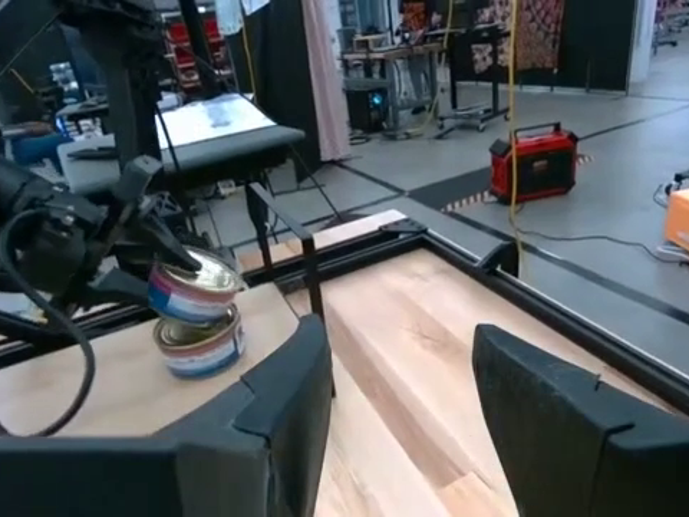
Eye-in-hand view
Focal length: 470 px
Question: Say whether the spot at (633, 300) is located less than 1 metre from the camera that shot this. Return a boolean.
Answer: False

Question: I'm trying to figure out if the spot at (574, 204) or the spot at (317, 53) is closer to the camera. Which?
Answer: The spot at (574, 204).

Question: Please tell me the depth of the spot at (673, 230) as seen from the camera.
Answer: Roughly 2.25 metres.

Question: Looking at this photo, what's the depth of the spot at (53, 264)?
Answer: Roughly 0.37 metres.

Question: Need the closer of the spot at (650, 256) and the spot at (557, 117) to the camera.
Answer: The spot at (650, 256).

